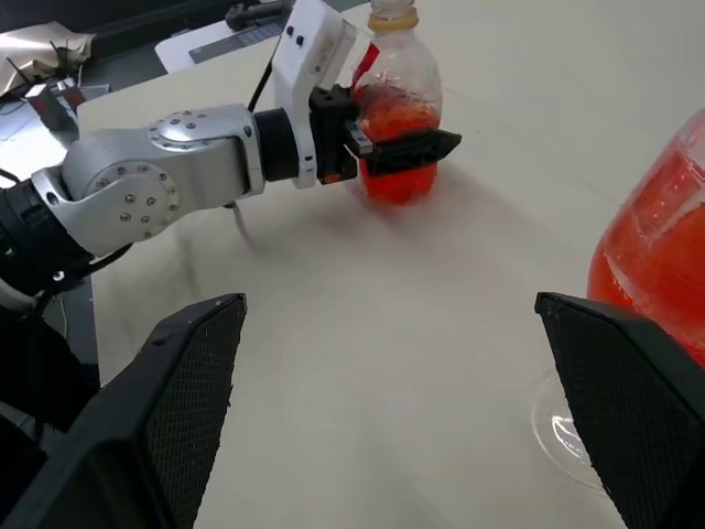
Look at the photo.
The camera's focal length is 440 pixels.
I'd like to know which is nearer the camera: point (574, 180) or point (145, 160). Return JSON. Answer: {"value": "point (145, 160)"}
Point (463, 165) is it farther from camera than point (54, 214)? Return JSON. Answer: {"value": true}
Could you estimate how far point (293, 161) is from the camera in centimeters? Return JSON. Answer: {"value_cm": 29.6}
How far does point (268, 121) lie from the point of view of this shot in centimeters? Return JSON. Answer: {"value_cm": 28.8}
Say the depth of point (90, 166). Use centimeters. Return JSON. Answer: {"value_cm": 24.6}
